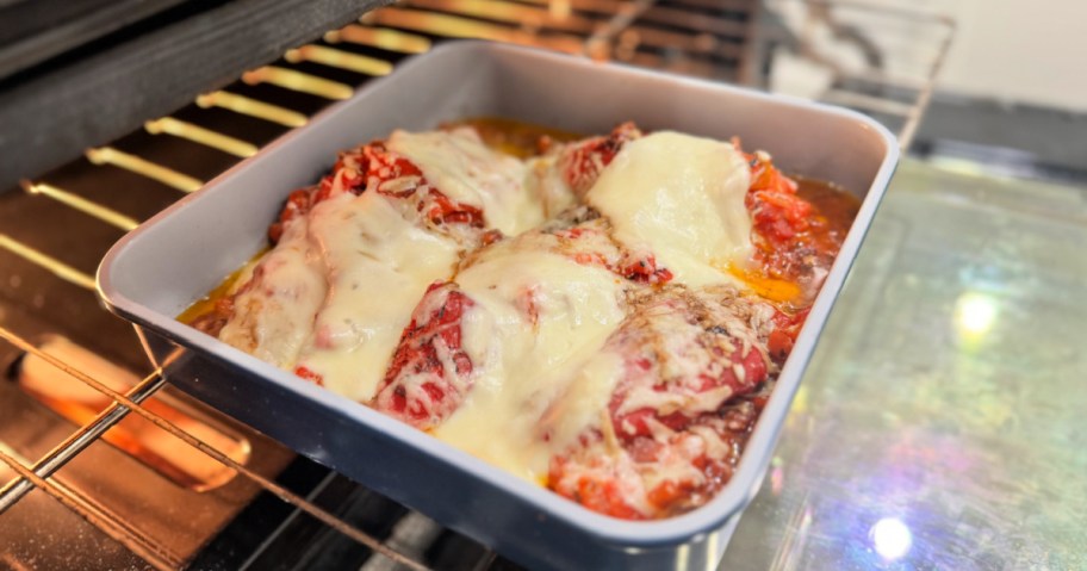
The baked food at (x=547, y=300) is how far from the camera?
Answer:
0.453 metres
